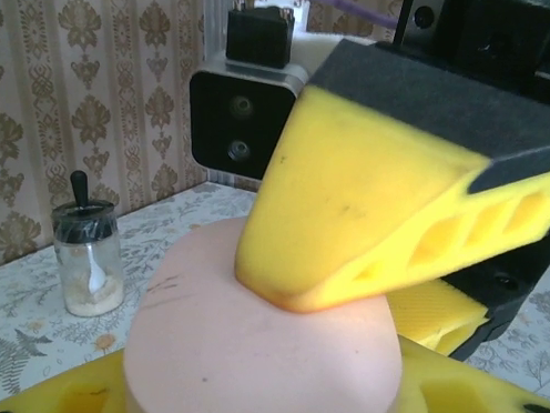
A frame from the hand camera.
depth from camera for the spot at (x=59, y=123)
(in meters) That's 0.583 m.
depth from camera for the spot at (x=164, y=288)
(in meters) That's 0.071 m.
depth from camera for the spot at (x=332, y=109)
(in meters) That's 0.068 m.
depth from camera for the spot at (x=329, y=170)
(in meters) That's 0.066 m.
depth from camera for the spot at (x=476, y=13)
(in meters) That's 0.108 m.
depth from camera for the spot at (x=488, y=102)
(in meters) That's 0.070 m.
